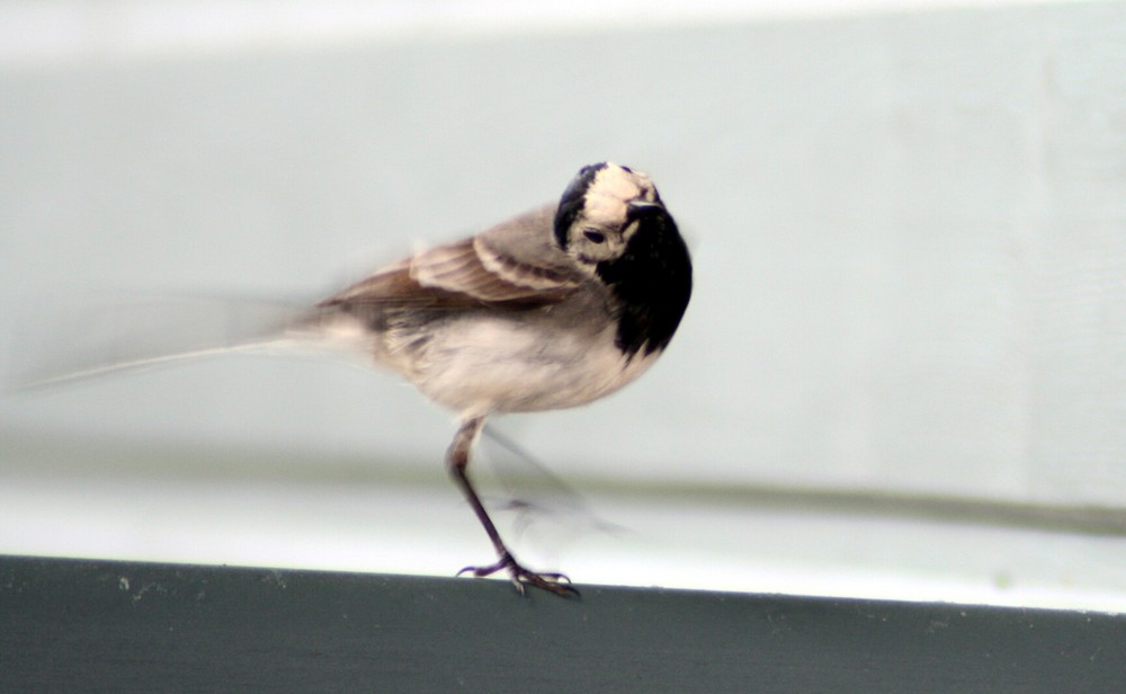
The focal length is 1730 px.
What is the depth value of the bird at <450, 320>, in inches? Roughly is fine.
17 inches
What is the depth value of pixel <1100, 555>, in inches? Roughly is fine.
22 inches
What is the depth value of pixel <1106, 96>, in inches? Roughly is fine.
22 inches
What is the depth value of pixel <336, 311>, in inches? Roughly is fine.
17 inches
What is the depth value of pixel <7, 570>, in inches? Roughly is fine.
14 inches
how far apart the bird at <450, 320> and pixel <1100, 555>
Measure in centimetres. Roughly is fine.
26 centimetres
